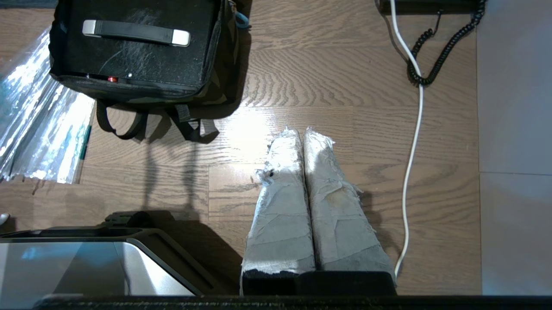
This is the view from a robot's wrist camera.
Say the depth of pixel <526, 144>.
0.491 m from the camera.
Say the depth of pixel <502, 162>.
0.553 m from the camera.
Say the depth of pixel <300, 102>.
0.641 m from the camera.
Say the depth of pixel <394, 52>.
0.632 m from the camera.
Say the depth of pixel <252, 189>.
0.640 m from the camera.
